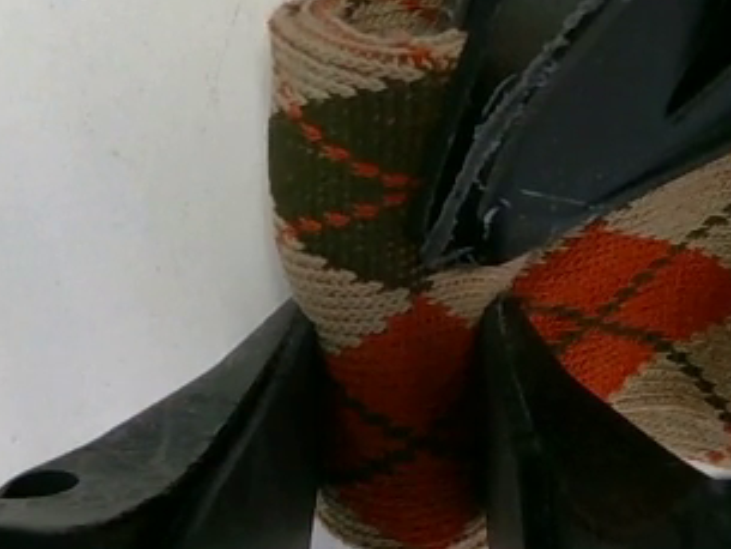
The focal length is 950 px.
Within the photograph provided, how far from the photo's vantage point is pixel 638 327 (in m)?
0.15

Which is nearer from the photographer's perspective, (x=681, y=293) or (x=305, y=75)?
(x=305, y=75)

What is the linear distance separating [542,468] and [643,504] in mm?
13

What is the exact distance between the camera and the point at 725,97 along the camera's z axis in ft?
0.33

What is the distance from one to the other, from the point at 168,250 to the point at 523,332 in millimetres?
60

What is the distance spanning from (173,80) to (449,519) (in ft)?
0.25

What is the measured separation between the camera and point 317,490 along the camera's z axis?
0.453 ft

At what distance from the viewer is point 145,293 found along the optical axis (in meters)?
0.15

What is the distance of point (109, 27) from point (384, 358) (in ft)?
0.21

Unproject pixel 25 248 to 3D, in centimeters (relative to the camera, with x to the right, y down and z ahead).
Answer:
(-5.2, -0.4, 15.0)

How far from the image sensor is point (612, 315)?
14.8 centimetres

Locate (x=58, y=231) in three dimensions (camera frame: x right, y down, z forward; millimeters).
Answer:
(-47, -7, 149)

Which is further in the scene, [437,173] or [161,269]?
[161,269]

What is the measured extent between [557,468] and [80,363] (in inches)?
3.87

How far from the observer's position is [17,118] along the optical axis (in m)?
0.14

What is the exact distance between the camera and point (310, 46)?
0.11 meters

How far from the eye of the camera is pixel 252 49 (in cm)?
14.1

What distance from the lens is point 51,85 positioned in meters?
0.14

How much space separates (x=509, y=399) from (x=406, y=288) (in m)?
0.03

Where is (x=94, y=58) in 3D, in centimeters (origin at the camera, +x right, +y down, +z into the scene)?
(-4.0, -3.2, 14.0)
